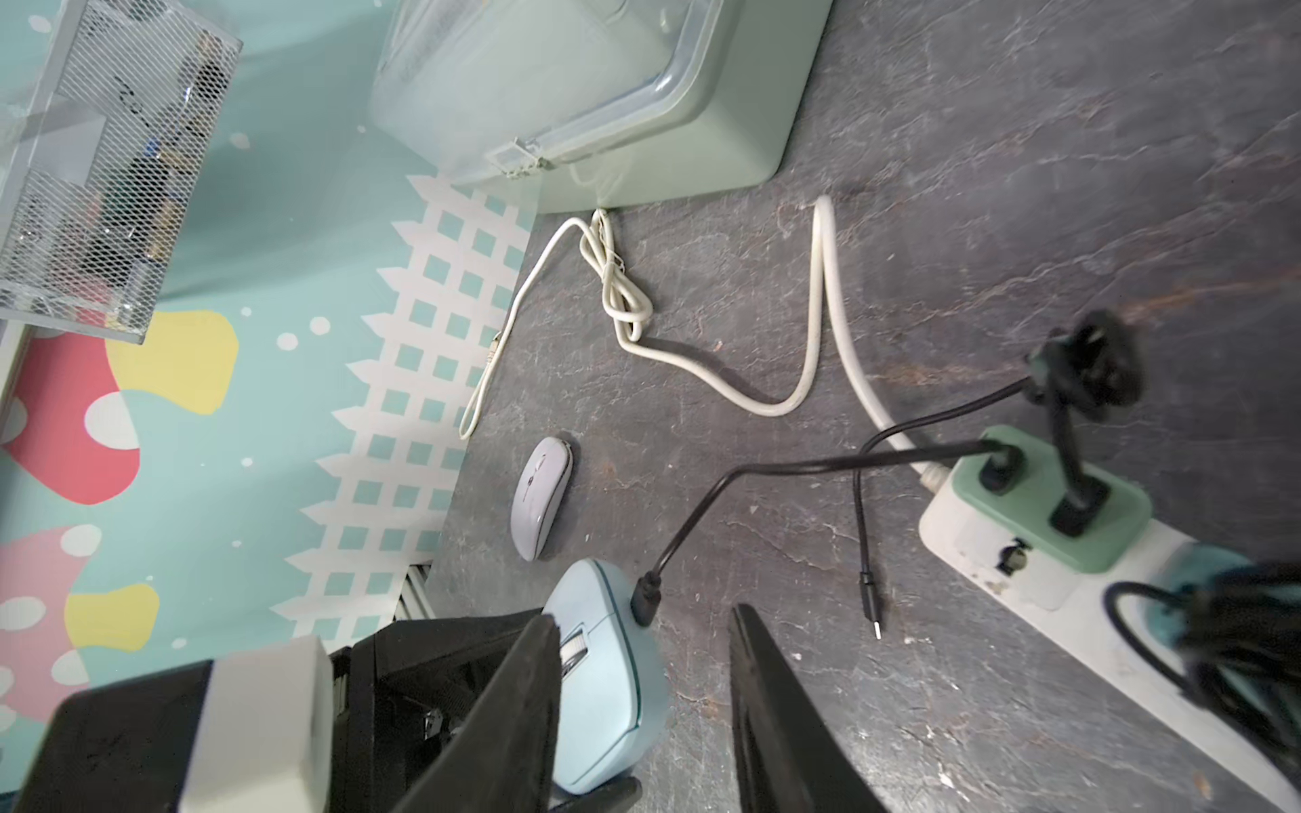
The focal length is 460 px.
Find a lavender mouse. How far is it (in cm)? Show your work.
Pixel: (542, 492)
Endpoints: (517, 550), (561, 438)
Size in pixels = √((561 - 517)² + (550 - 438)²) = 120 px
Actual size ≈ 11.2 cm
Depth = focal length · actual size / size in pixels = 460 · 11.2 / 120 = 42.9 cm
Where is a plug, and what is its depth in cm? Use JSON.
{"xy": [645, 599], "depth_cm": 14.7}
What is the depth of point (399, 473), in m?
0.643
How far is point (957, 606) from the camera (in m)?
0.201
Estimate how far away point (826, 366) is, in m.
0.271
